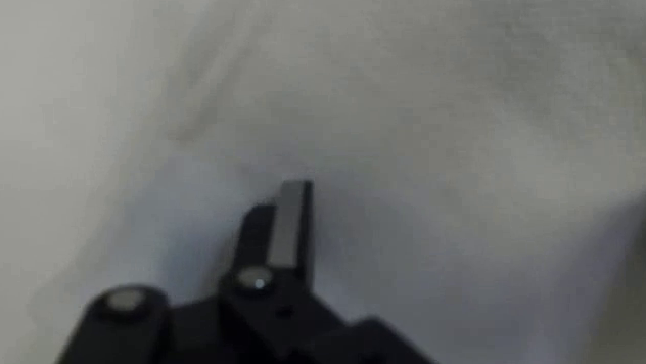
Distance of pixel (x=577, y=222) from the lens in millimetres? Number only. 160
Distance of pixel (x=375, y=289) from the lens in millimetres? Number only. 170
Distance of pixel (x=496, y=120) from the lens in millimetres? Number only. 159
